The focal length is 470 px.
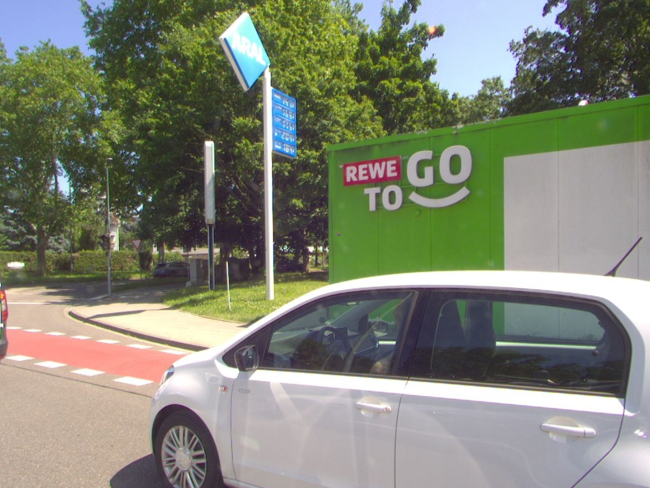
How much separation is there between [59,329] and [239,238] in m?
18.8

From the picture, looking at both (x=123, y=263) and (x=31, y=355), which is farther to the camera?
(x=123, y=263)

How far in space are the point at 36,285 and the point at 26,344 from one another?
77.0 feet

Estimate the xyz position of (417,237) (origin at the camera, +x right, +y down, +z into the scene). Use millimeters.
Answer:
(1830, -129, 9364)

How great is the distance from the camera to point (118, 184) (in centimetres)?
4295

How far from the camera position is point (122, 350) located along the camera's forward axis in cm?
829

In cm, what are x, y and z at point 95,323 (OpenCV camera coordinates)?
(-605, 201, 1204)

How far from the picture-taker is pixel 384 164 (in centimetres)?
964

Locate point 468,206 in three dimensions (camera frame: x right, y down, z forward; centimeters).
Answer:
(265, -65, 887)

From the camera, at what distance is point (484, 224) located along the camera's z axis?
8722 mm

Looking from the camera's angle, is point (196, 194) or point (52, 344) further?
point (196, 194)

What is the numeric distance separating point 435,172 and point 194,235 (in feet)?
67.6

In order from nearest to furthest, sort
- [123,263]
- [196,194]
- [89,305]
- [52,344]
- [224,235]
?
[52,344], [89,305], [196,194], [224,235], [123,263]

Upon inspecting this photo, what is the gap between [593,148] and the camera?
791cm

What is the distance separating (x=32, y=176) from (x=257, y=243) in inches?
730

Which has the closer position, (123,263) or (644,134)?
(644,134)

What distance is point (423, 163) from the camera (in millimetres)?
9329

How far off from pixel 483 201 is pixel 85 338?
8.41m

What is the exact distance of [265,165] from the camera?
14.1m

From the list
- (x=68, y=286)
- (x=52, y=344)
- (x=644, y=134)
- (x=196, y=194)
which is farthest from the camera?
(x=68, y=286)

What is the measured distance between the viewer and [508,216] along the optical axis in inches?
337

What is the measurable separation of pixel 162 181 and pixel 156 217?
172 cm

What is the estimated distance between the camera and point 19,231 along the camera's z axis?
54.7 metres
